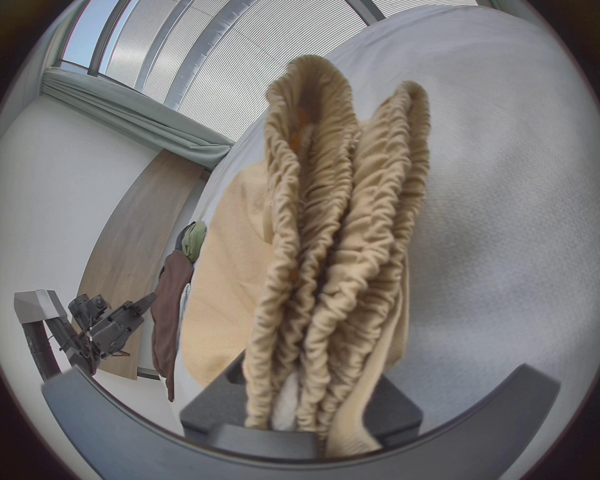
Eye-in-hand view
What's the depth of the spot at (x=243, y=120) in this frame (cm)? 97.6 cm.
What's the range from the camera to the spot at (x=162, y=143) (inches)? 33.3 in.
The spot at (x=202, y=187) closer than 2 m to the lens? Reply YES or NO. YES.
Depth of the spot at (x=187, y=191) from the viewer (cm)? 101.3 cm.
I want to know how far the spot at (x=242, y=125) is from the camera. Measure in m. 1.005 m.
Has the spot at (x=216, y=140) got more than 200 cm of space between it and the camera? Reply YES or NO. NO.
